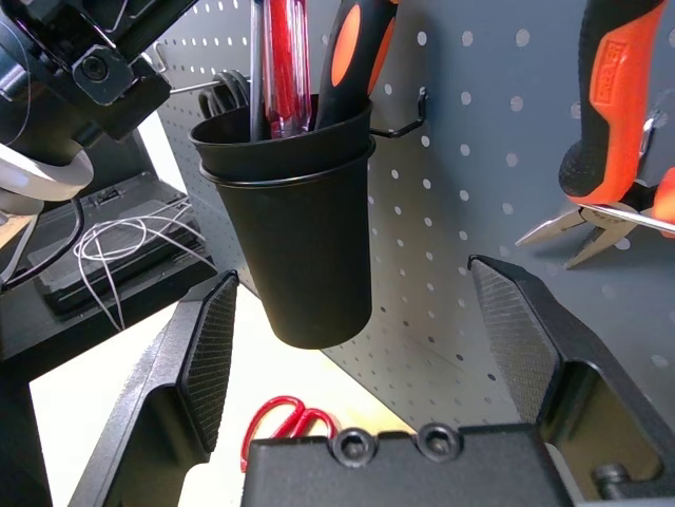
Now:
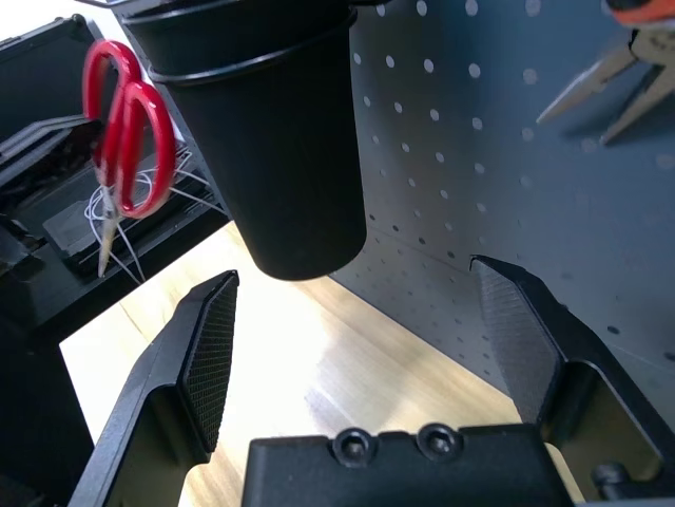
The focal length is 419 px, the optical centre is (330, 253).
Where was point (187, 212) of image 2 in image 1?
[176, 262]
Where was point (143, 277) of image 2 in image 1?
[123, 323]
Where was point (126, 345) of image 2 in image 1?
[104, 393]
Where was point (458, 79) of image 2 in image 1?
[450, 200]
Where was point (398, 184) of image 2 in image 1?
[389, 272]
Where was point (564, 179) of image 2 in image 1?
hidden
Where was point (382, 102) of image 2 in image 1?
[384, 204]
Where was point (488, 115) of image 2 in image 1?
[473, 231]
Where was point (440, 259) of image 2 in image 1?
[421, 342]
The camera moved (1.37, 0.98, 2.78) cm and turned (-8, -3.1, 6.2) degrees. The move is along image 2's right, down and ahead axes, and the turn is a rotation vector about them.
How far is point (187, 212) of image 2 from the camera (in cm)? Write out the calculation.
Match in image 1: (176, 262)
Lens distortion: small
Without the rotation = (176, 262) rotated by (8, 3.1, -6.2) degrees = (199, 219)
Parallax in x = 199 - 187 = 12 px
Pixels from centre = 199 - 330 = -131 px
Depth = (focal length · move right - pixels from centre · move ahead) / parallax = (419 · 1.37 - (-131) · 2.78) / 12 = (574.03 - (-364.18)) / 12 = 938.21 / 12 = 78.2 cm
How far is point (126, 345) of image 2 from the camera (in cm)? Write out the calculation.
Match in image 1: (104, 393)
Lens distortion: small
Without the rotation = (104, 393) rotated by (8, 3.1, -6.2) degrees = (153, 348)
Parallax in x = 153 - 126 = 27 px
Pixels from centre = 153 - 330 = -177 px
Depth = (focal length · move right - pixels from centre · move ahead) / parallax = (419 · 1.37 - (-177) · 2.78) / 27 = (574.03 - (-492.06)) / 27 = 1066.09 / 27 = 39.5 cm
